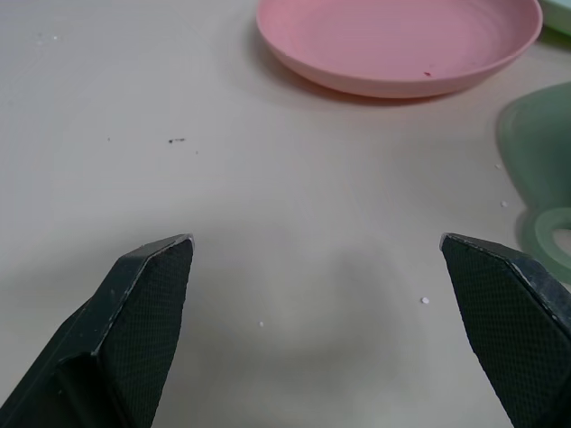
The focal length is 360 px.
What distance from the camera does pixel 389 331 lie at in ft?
0.385

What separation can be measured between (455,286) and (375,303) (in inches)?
1.48

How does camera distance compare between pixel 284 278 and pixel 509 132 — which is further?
pixel 509 132

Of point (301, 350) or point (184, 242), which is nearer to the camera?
point (184, 242)

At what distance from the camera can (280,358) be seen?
0.121 m

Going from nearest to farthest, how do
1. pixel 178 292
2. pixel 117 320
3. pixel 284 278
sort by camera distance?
pixel 117 320 < pixel 178 292 < pixel 284 278

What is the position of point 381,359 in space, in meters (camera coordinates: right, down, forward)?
(0.030, 0.046, 0.112)

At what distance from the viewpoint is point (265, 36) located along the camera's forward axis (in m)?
0.237

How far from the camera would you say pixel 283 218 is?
16.0 centimetres

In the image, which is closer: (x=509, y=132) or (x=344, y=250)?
(x=344, y=250)

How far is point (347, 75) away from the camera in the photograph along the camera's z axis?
207 mm

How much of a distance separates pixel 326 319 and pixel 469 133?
0.136 m

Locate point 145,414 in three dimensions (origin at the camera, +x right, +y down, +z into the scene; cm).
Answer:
(-2.7, 3.9, 6.8)

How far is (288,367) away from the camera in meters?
0.119

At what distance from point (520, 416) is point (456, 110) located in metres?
0.180

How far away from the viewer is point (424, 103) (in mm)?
212

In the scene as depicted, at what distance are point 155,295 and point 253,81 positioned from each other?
0.623ft

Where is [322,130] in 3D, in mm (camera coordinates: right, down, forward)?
(21, -47, 202)

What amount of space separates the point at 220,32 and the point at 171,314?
25.2cm

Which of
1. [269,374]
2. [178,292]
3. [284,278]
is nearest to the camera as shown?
[178,292]

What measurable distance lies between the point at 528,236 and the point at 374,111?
105 mm

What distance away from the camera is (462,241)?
0.091 metres

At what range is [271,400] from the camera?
0.112m
